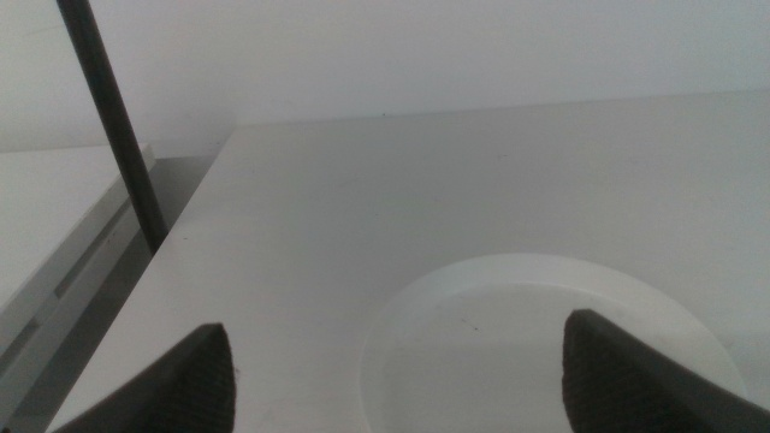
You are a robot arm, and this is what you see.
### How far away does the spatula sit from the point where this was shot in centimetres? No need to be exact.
no spatula in view

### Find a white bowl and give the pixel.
(543, 337)

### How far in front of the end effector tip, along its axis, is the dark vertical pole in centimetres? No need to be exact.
29

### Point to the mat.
not in view

